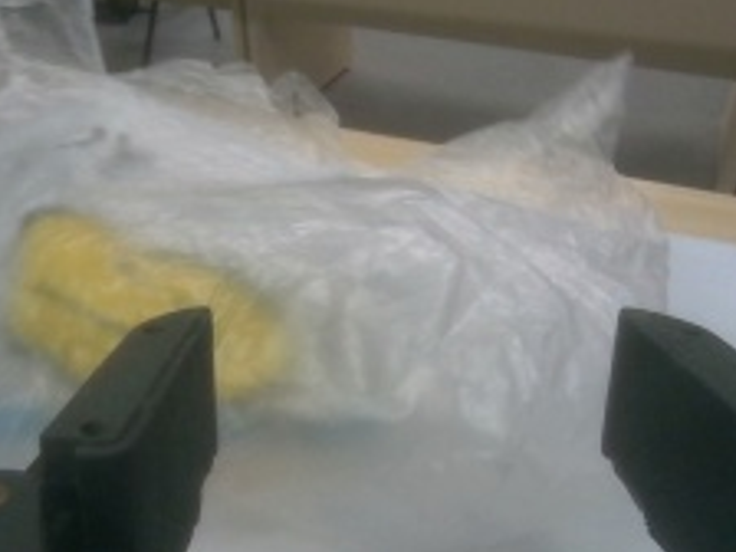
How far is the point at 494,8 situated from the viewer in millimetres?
1614

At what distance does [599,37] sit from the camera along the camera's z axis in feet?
5.153

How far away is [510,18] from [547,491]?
1.526 m

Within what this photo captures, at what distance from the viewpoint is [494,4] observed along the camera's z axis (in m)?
1.608

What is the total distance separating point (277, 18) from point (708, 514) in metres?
1.889

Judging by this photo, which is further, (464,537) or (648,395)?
(464,537)

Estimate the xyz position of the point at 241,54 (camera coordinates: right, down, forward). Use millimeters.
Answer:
(-329, -575, 1875)

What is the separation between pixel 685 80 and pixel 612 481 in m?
2.426

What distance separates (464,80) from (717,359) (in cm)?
238.5

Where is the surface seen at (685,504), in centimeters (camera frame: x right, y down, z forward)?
(3.7, 2.7, 8.3)

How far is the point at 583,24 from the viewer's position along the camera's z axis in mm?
1564

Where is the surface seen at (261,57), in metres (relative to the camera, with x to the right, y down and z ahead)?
(-0.280, -0.572, 1.894)

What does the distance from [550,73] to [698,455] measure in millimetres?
2505

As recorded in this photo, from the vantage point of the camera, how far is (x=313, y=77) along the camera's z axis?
2203 millimetres

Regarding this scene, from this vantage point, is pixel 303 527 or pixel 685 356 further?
pixel 303 527

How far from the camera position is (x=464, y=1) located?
162.8 centimetres

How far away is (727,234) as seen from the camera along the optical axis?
1.414 ft

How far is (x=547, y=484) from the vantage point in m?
0.254

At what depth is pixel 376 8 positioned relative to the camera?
5.612 ft

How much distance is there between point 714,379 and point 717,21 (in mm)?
1618
